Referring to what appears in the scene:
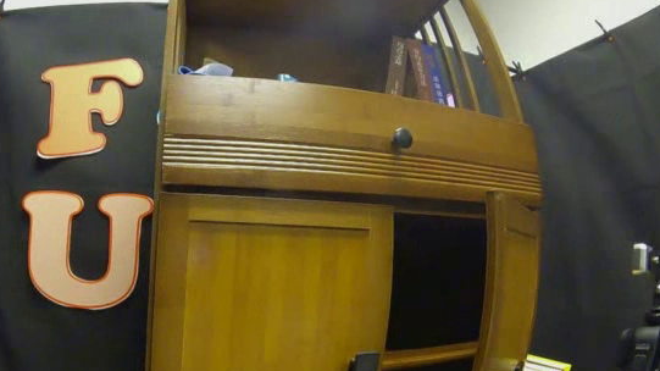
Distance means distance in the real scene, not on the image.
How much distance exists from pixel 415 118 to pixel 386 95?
0.05 meters

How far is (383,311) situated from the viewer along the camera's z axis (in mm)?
441

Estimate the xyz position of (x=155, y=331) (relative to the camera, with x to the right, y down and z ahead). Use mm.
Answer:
(-169, 170, 340)

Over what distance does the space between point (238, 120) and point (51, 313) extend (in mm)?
708

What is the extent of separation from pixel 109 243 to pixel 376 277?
0.61 meters

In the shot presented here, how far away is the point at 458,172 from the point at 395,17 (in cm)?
56.7

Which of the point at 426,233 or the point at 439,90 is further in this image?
the point at 439,90

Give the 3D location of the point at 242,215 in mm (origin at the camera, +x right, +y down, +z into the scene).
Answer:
(-91, 35, 396)

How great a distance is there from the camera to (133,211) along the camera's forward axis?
2.496ft

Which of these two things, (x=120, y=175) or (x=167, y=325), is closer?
(x=167, y=325)

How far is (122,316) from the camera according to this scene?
0.73 metres

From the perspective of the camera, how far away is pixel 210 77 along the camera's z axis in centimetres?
42.4

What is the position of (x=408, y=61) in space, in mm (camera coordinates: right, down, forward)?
(181, -282, 768)

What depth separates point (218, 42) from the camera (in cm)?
83.3

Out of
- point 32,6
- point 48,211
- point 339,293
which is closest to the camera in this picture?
point 339,293

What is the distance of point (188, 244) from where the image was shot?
0.37 metres

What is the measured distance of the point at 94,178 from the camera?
0.76 meters

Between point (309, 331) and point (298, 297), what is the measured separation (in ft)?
0.15

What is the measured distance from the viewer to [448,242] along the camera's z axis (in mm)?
492

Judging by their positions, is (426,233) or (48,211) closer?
(426,233)

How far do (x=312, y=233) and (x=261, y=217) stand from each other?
0.06 metres

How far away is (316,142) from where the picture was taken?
438 millimetres

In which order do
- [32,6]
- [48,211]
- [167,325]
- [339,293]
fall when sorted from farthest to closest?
1. [32,6]
2. [48,211]
3. [339,293]
4. [167,325]
